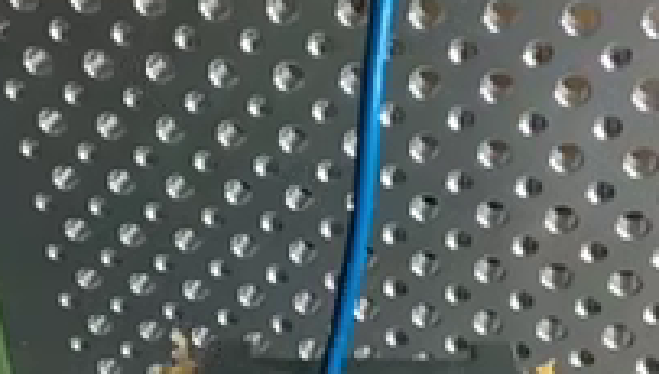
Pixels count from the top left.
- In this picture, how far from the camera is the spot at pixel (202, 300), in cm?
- Around 33.5 centimeters.
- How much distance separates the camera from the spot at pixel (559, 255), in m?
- The depth is 0.292 meters.
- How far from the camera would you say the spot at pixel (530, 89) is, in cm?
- Approximately 26.9 centimeters.
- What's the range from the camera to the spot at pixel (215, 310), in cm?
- 33.6 centimeters or so.
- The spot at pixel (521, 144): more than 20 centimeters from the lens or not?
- yes
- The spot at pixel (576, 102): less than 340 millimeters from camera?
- yes
